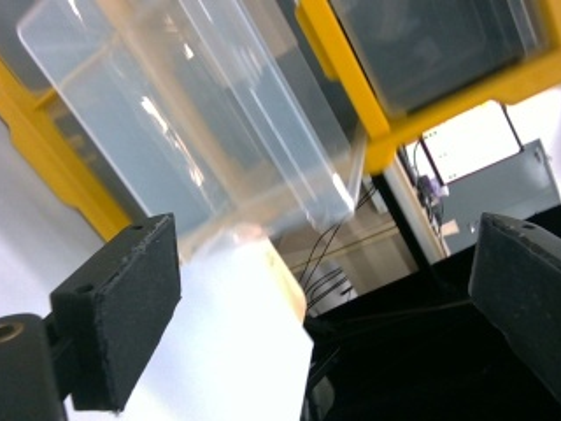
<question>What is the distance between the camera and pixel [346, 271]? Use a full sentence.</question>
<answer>From the viewpoint of this photo, pixel [346, 271] is 163.9 centimetres away.</answer>
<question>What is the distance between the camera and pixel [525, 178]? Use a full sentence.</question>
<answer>From the viewpoint of this photo, pixel [525, 178] is 188.3 centimetres away.</answer>
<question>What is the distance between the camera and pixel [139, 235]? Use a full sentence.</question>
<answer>From the viewpoint of this photo, pixel [139, 235] is 8.8 centimetres away.</answer>
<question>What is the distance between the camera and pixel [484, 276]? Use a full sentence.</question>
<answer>From the viewpoint of this photo, pixel [484, 276] is 9.2 centimetres away.</answer>
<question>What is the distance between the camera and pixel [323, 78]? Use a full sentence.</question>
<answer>From the viewpoint of this photo, pixel [323, 78] is 21.3 centimetres away.</answer>
